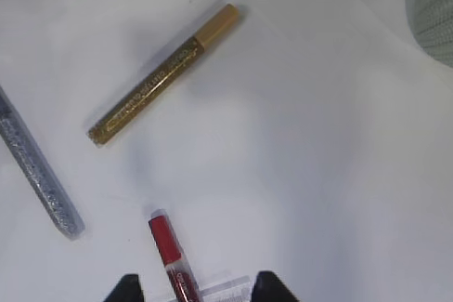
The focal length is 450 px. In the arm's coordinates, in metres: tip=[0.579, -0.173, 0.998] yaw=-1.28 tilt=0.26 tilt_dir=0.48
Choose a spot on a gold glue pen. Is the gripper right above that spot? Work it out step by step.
Gold glue pen: pixel (218, 26)
Where the gripper would land: (202, 176)
Offset right in the picture ≈ 0.010 m
Offset up in the picture ≈ 0.101 m
Picture right, in the arm's axes = (cos(yaw), sin(yaw)) = (cos(-1.28), sin(-1.28)) = (0.287, -0.958)
Picture up, in the arm's axes = (-sin(yaw), cos(yaw)) = (0.958, 0.287)
Move = offset right · picture right + offset up · picture up = 0.010 · (0.287, -0.958) + 0.101 · (0.958, 0.287) = (0.100, 0.019) m
New position = tip + move = (0.579, -0.173) + (0.100, 0.019) = (0.679, -0.154) m
Distance to move = √(0.100² + 0.019²) = 0.102 m
Lined up (within 0.02 m)? 0.102 ≥ 0.02, so no
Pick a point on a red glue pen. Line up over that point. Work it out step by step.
Red glue pen: pixel (173, 258)
Where the gripper would land: (202, 176)
Offset right in the picture ≈ -0.020 m
Offset up in the picture ≈ -0.056 m
Picture right, in the arm's axes = (cos(yaw), sin(yaw)) = (cos(-1.28), sin(-1.28)) = (0.287, -0.958)
Picture up, in the arm's axes = (-sin(yaw), cos(yaw)) = (0.958, 0.287)
Move = offset right · picture right + offset up · picture up = -0.020 · (0.287, -0.958) + (-0.056) · (0.958, 0.287) = (-0.059, 0.003) m
New position = tip + move = (0.579, -0.173) + (-0.059, 0.003) = (0.520, -0.170) m
Distance to move = √((-0.059)² + 0.003²) = 0.059 m
Already lined up (within 0.02 m)? 0.059 ≥ 0.02, so no
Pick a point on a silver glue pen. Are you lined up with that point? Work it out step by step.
Silver glue pen: pixel (26, 152)
Where the gripper would land: (202, 176)
Offset right in the picture ≈ -0.121 m
Offset up in the picture ≈ 0.016 m
Picture right, in the arm's axes = (cos(yaw), sin(yaw)) = (cos(-1.28), sin(-1.28)) = (0.287, -0.958)
Picture up, in the arm's axes = (-sin(yaw), cos(yaw)) = (0.958, 0.287)
Move = offset right · picture right + offset up · picture up = -0.121 · (0.287, -0.958) + 0.016 · (0.958, 0.287) = (-0.019, 0.121) m
New position = tip + move = (0.579, -0.173) + (-0.019, 0.121) = (0.560, -0.052) m
Distance to move = √((-0.019)² + 0.121²) = 0.122 m
Lined up (within 0.02 m)? 0.122 ≥ 0.02, so no
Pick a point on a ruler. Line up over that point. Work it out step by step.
Ruler: pixel (226, 300)
Where the gripper would land: (202, 176)
Offset right in the picture ≈ 0.018 m
Offset up in the picture ≈ -0.084 m
Picture right, in the arm's axes = (cos(yaw), sin(yaw)) = (cos(-1.28), sin(-1.28)) = (0.287, -0.958)
Picture up, in the arm's axes = (-sin(yaw), cos(yaw)) = (0.958, 0.287)
Move = offset right · picture right + offset up · picture up = 0.018 · (0.287, -0.958) + (-0.084) · (0.958, 0.287) = (-0.075, -0.041) m
New position = tip + move = (0.579, -0.173) + (-0.075, -0.041) = (0.504, -0.214) m
Distance to move = √((-0.075)² + (-0.041)²) = 0.085 m
Already lined up (within 0.02 m)? 0.085 ≥ 0.02, so no
